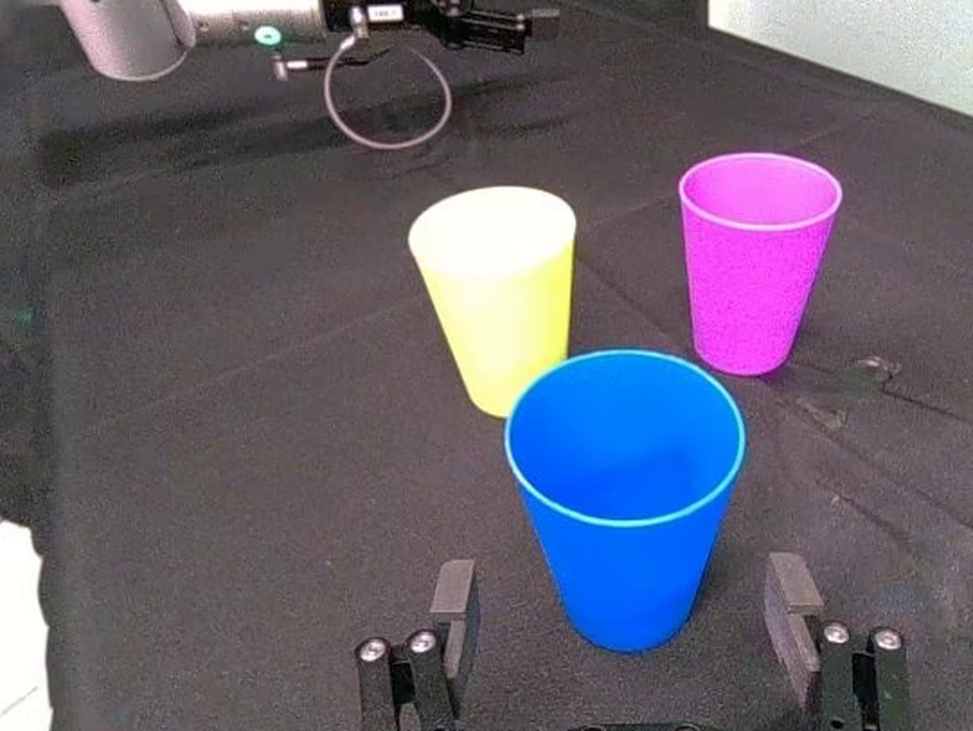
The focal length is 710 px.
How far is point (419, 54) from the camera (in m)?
0.642
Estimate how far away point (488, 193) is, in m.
0.292
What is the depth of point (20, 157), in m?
0.551
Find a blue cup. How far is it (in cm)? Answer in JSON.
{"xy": [623, 465], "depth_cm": 23.6}
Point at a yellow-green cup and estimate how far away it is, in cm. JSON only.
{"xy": [497, 290], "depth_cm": 25.1}
